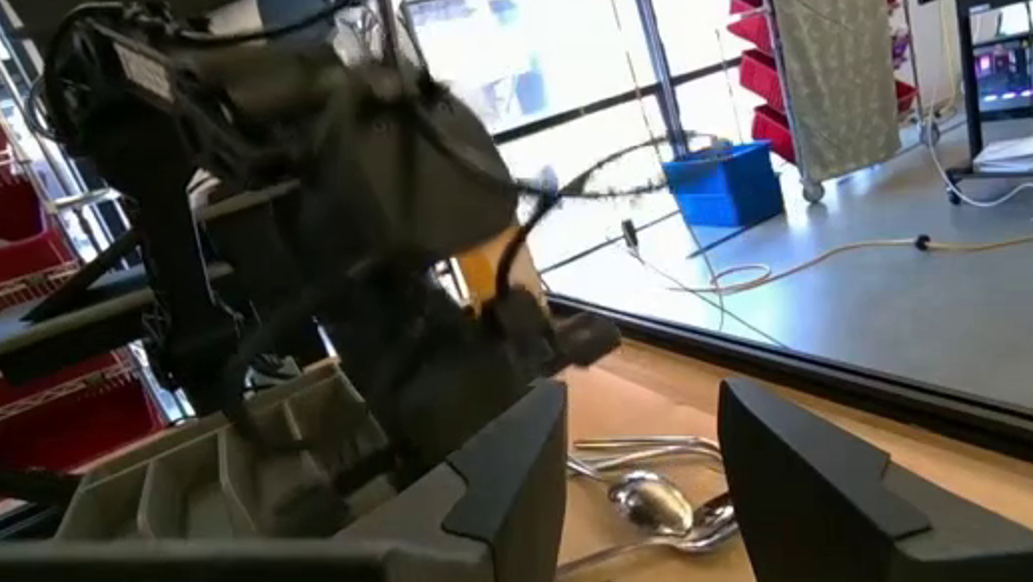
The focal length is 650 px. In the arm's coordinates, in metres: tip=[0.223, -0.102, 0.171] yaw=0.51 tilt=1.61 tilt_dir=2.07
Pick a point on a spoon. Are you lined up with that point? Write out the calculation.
Spoon: at (644, 497)
Going straight down, the gripper lands: below the image
Offset right in the image ≈ -0.027 m
Offset up in the image ≈ 0.245 m
Image right, in the arm's axes = (cos(yaw), sin(yaw)) = (cos(0.51), sin(0.51)) = (0.873, 0.488)
Image up, in the arm's axes = (-sin(yaw), cos(yaw)) = (-0.488, 0.873)
Move = offset right × image right + offset up × image up = -0.027 × (0.873, 0.488) + 0.245 × (-0.488, 0.873) = (-0.143, 0.201) m
Target = tip + move = (0.223, -0.102) + (-0.143, 0.201) = (0.080, 0.099) m
Distance to move = √((-0.143)² + 0.201²) = 0.247 m
Lined up (within 0.02 m)? 0.247 ≥ 0.02, so no
